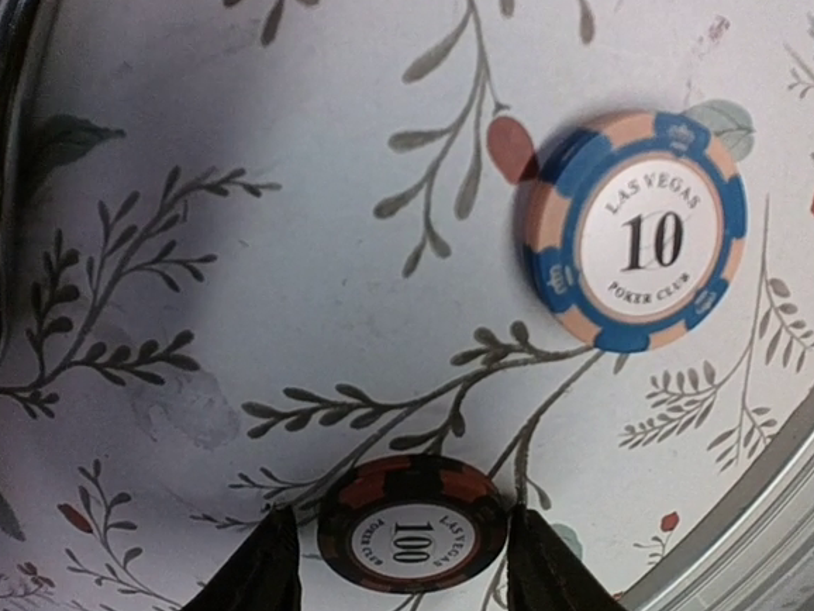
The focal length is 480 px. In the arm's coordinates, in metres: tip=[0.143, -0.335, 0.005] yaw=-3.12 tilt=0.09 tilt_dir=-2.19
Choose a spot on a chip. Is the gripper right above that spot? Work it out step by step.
Chip: pixel (411, 523)
Spot straight below the gripper: (404, 532)
Offset right in the image: about 0.001 m
Offset up in the image: about 0.007 m
Image right, in the arm's axes = (cos(yaw), sin(yaw)) = (cos(-3.12), sin(-3.12)) = (-1.000, -0.022)
Image up, in the arm's axes = (-sin(yaw), cos(yaw)) = (0.022, -1.000)
Move = offset right * image right + offset up * image up = 0.001 * (-1.000, -0.022) + 0.007 * (0.022, -1.000) = (-0.001, -0.007) m
New position = tip + move = (0.143, -0.335) + (-0.001, -0.007) = (0.142, -0.342) m
Distance to move = sqrt((-0.001)^2 + (-0.007)^2) = 0.007 m
Lined up (within 0.02 m)? 0.007 < 0.02, so yes
